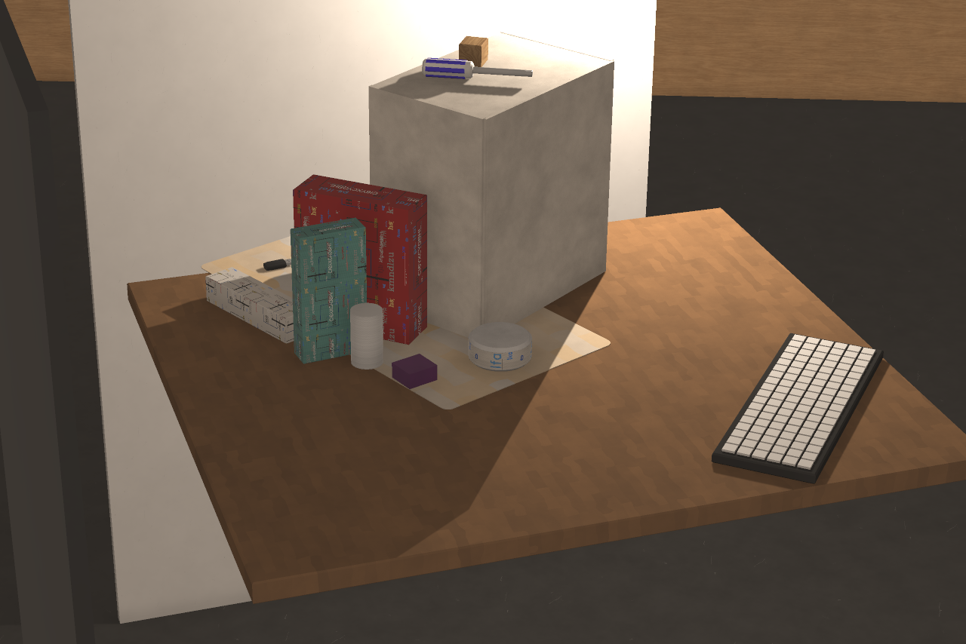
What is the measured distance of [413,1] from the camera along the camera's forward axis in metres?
3.29

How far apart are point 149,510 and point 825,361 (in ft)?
4.29

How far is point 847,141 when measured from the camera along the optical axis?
5.69m

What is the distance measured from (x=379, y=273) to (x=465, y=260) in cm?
11.6

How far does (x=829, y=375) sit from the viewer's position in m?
2.73

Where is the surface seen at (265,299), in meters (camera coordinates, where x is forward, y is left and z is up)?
(2.860, 0.299, 0.031)

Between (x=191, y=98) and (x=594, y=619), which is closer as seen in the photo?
(x=191, y=98)

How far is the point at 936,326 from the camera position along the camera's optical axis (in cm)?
468.1

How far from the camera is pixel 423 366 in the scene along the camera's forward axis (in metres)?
2.72

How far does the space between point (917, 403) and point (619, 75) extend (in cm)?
98.2

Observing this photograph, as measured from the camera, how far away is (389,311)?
2.82 meters

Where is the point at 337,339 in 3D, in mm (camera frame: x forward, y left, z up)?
(2780, 194, -24)

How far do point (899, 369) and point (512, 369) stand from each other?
1.94 metres

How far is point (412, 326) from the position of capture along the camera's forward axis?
282.5 cm

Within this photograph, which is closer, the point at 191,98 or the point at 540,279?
the point at 540,279

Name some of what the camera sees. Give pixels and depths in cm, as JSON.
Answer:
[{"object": "block", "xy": [414, 371], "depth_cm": 271.2}]

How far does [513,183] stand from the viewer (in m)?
2.79

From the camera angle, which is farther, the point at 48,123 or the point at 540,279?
the point at 540,279
